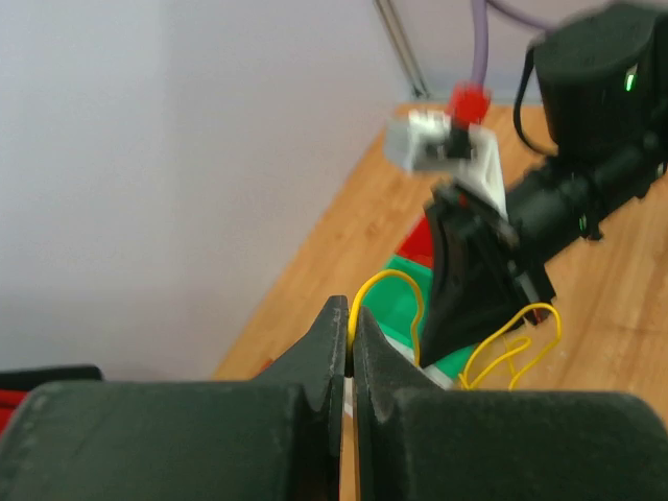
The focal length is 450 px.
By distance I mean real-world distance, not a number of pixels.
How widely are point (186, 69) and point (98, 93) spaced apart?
0.142 metres

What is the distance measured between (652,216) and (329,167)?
60.9 cm

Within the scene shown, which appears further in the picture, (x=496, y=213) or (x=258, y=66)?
(x=258, y=66)

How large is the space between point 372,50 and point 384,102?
12.1 centimetres

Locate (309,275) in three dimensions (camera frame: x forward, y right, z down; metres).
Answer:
(0.912, -0.048, 0.050)

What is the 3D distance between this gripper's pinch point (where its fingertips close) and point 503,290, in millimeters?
173

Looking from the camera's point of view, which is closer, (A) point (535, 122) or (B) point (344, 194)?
(A) point (535, 122)

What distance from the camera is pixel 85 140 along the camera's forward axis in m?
0.649

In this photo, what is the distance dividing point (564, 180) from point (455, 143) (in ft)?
0.273

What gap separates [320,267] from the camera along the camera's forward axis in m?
0.909

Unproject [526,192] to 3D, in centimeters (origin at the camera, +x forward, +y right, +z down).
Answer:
(27.9, 12.2, -3.6)

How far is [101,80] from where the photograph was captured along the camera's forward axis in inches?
25.46

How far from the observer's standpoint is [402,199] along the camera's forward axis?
2.980ft

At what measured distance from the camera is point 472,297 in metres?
0.292

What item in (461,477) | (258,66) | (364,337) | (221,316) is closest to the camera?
(461,477)

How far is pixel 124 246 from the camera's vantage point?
720mm

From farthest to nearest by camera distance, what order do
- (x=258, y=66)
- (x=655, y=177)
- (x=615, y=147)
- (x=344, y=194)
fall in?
(x=344, y=194) → (x=258, y=66) → (x=655, y=177) → (x=615, y=147)

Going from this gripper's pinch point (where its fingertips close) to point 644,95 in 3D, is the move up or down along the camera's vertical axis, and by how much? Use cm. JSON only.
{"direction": "up", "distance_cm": 10.2}

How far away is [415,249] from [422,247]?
1.6 cm

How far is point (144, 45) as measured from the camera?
0.674m

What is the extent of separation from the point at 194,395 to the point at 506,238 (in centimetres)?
24.7

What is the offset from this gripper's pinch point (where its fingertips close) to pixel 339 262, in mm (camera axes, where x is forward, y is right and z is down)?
(742, 7, 4)

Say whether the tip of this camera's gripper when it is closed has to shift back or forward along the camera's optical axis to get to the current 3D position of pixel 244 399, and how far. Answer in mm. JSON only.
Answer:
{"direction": "back", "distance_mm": 115}

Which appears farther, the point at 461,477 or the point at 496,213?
the point at 496,213

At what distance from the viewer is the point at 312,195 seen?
38.40 inches

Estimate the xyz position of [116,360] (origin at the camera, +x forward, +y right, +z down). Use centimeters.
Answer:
(74.8, -35.7, 18.1)

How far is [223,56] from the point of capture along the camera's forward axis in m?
0.766
